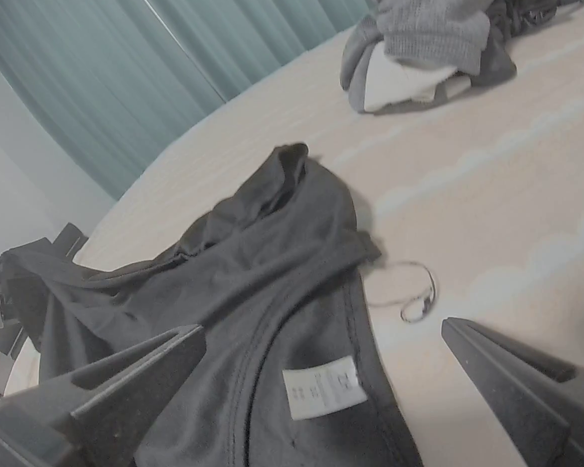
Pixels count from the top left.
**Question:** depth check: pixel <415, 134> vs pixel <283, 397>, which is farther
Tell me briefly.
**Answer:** The more distant is pixel <415, 134>.

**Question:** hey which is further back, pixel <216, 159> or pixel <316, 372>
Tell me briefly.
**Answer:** Pixel <216, 159> sits farther back.

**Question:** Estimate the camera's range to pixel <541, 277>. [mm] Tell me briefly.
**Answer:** Somewhere near 76 mm.

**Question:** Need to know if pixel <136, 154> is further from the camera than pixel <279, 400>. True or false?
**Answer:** true

